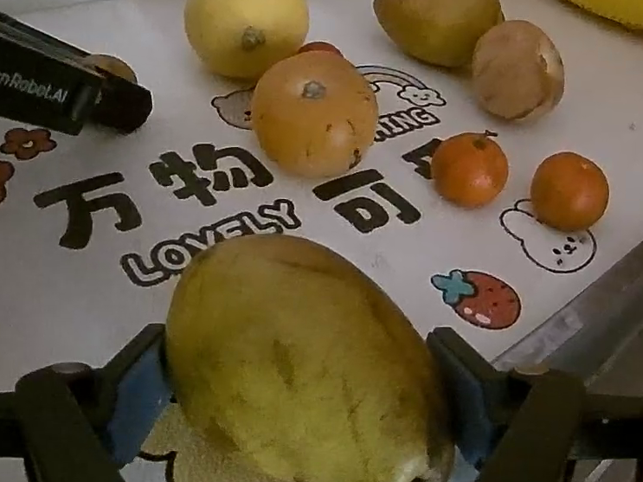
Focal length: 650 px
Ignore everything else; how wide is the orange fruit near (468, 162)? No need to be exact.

Close to 3 centimeters.

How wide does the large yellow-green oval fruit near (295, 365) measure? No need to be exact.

Approximately 4 centimeters.

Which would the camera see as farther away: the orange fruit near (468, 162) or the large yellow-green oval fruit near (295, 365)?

That's the orange fruit.

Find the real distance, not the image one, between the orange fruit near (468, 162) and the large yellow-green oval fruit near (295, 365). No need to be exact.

Best guess: 15 centimeters.

